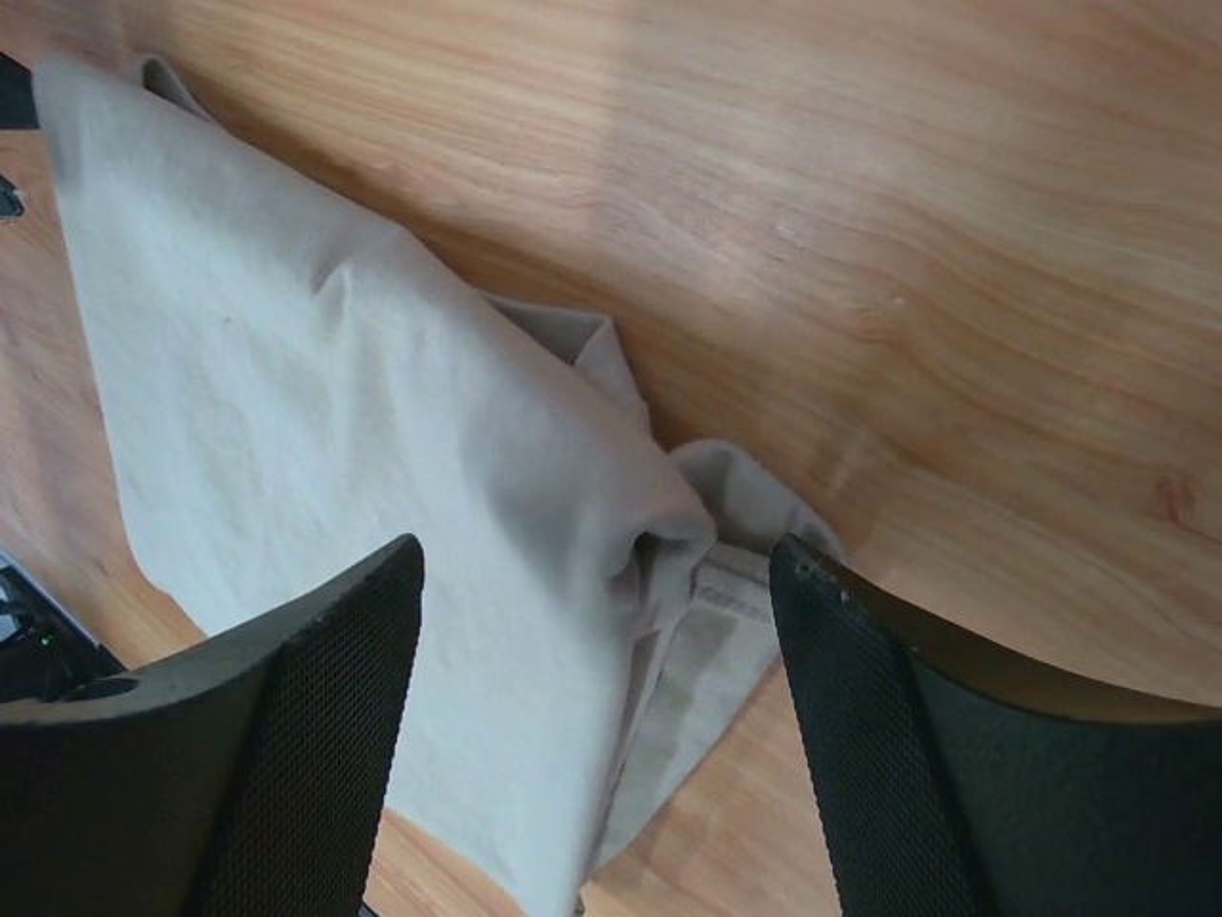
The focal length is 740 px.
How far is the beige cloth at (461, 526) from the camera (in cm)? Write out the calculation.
True size ≈ 25.5 cm
Edges: (50, 139), (702, 753)
Size in pixels = sqrt((702 - 50)^2 + (753 - 139)^2) = 896 px
Depth = focal length * true size / size in pixels = 740 * 25.5 / 896 = 21.1 cm
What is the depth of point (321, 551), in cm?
22.9
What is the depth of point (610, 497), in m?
0.137
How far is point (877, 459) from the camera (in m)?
0.142
